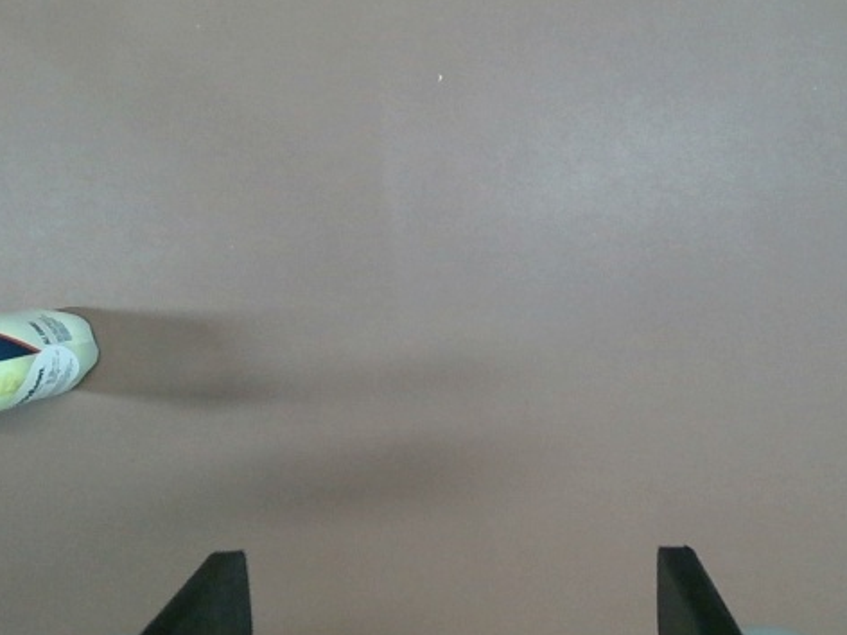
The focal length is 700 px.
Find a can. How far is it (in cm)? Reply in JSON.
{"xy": [2, 368], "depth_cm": 49.7}
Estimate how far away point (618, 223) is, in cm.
59.4
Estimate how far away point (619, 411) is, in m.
0.608
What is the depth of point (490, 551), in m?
0.620
